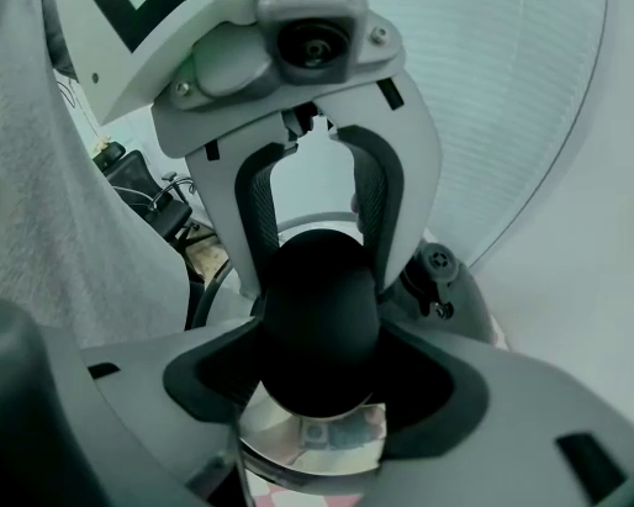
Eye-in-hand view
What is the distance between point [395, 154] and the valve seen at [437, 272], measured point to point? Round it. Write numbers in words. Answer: Nine centimetres
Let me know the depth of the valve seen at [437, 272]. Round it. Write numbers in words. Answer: Twelve centimetres
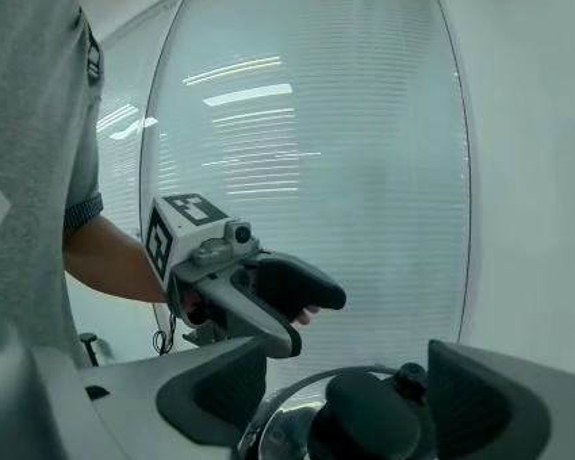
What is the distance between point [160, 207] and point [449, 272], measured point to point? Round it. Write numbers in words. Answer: Sixty-three centimetres
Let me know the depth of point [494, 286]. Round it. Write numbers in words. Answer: Thirty-eight centimetres
